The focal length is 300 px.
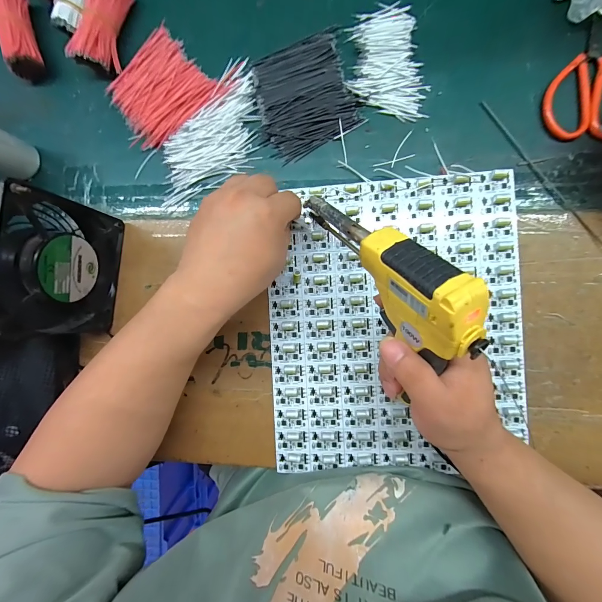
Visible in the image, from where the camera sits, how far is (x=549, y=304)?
0.930ft

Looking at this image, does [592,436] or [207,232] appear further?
[592,436]

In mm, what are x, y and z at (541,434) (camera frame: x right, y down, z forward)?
(232, 129, 285)

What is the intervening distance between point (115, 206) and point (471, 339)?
367 millimetres

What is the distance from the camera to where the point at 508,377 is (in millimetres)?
288

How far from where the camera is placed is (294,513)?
0.229 m

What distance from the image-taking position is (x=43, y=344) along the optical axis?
0.292 meters

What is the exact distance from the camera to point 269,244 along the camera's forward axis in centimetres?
22.2

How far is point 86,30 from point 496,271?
47.2 cm

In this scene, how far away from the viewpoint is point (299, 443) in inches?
12.00

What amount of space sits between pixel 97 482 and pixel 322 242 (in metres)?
0.285

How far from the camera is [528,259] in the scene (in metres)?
0.285

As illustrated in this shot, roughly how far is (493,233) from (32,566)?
0.434m

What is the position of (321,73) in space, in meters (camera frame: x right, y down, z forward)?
(0.021, -0.230, 0.300)

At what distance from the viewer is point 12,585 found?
0.175 meters

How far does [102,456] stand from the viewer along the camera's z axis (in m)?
0.232

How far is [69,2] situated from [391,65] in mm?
336

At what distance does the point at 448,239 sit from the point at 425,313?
6.02 inches

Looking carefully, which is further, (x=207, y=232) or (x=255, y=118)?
(x=255, y=118)

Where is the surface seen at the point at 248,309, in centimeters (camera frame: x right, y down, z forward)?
(-5.6, 0.9, 31.3)
